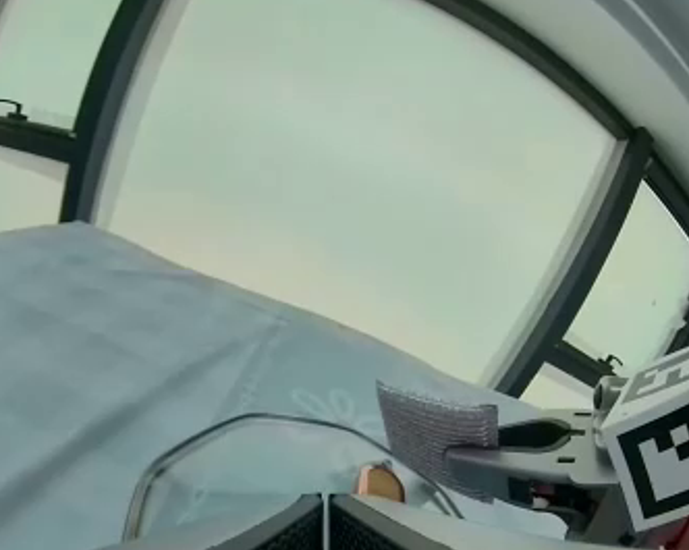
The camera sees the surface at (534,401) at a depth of 115 cm.
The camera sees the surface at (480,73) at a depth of 95 cm.
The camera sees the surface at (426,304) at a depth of 109 cm.
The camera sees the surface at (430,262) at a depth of 106 cm.
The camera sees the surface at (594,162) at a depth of 101 cm.
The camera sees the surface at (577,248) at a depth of 102 cm.
